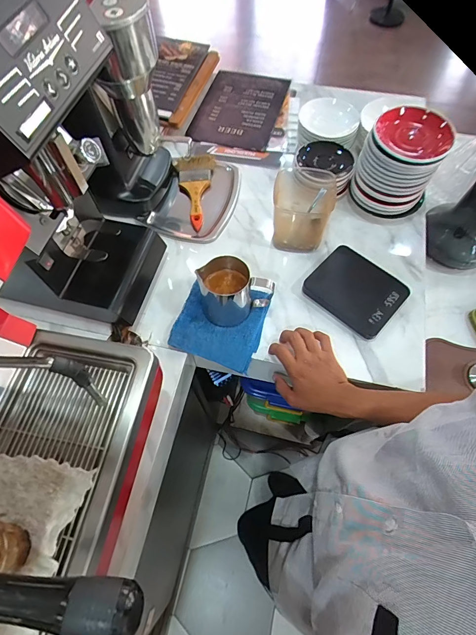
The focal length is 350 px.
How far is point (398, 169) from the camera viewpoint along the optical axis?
0.577m

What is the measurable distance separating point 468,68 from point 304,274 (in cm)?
233.7

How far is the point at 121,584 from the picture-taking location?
0.829 ft

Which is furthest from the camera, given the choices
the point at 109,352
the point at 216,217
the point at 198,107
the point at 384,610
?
the point at 198,107

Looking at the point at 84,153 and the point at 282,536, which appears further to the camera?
the point at 282,536

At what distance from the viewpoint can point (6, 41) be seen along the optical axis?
0.933 ft

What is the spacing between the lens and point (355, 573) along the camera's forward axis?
310 mm

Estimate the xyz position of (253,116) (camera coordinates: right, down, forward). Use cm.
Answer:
(3.7, -48.2, 83.9)

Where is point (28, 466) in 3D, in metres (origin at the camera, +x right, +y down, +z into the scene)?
(-0.228, 0.162, 0.381)

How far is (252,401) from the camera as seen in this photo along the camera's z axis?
45.92 inches

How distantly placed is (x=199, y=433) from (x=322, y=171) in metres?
1.045

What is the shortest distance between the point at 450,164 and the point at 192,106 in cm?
60.0

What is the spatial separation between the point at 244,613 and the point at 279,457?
50.6cm

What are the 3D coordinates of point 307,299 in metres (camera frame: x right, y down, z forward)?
(0.126, -0.032, 0.631)

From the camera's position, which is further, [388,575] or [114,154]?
[114,154]

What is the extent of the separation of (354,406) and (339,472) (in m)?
0.124

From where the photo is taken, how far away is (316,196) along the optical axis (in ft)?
2.319

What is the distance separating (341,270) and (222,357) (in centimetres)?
25.9

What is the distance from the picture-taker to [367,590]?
282mm

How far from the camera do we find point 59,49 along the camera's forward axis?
0.321 metres

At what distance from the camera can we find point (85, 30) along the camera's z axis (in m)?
0.345

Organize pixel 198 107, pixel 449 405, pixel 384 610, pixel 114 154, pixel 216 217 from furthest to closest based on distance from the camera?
pixel 198 107 → pixel 216 217 → pixel 114 154 → pixel 449 405 → pixel 384 610

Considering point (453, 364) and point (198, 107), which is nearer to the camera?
point (453, 364)
